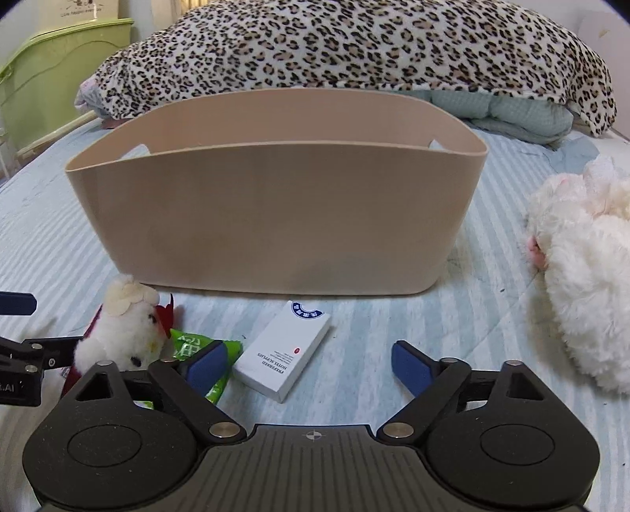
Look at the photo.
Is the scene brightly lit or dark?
Brightly lit
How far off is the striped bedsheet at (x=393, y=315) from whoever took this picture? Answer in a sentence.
Along the camera's viewing axis, the striped bedsheet at (x=393, y=315) is 193 mm out.
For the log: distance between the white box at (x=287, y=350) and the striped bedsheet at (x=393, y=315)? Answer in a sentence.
The straight-line distance between the white box at (x=287, y=350) and the striped bedsheet at (x=393, y=315) is 78 mm.
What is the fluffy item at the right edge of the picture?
A white furry plush item
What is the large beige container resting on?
The beige container is resting on a bed with a striped sheet.
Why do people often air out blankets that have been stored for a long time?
Airing them out gets rid of musty smells and dampness.
